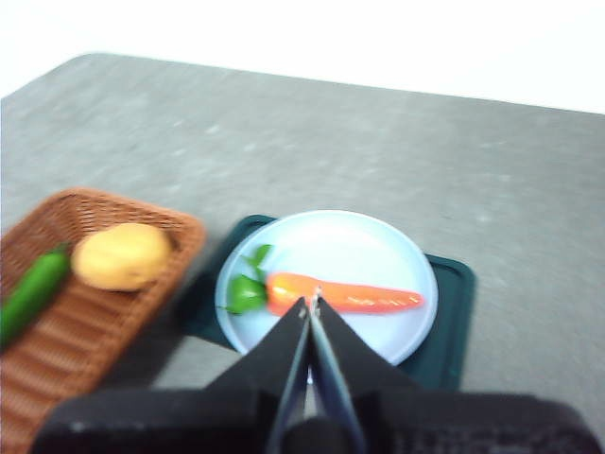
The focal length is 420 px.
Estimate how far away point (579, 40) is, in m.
0.58
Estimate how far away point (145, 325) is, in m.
0.40
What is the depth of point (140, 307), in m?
0.35
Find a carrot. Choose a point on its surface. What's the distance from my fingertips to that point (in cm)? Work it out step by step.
Where the fingertips would meet: at (313, 328), depth ≈ 12.3 cm
Carrot: at (345, 293), depth ≈ 38.3 cm
Forward = object depth - fingertip depth = 38.3 - 12.3 = 26.0 cm
Right of the fingertips ≈ 3.1 cm
Down from the fingertips ≈ 3.1 cm
Distance = sqrt(forward^2 + right^2 + down^2) = sqrt(26.0^2 + 3.1^2 + 3.1^2) = 26.4 cm
